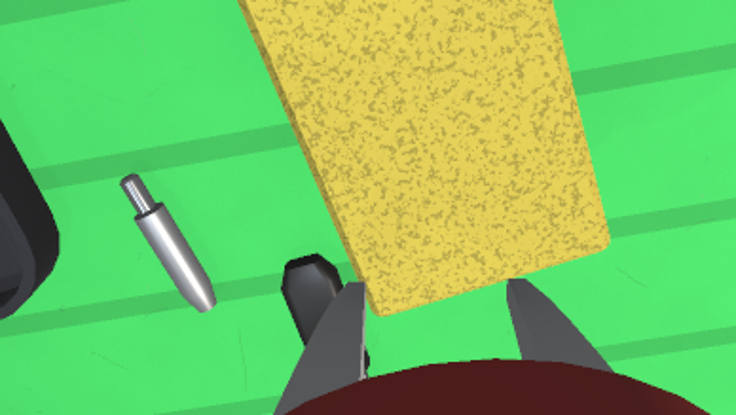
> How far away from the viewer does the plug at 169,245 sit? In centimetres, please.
18.3 cm
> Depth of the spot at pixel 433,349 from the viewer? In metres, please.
0.208 m
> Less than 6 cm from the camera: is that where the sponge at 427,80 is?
No
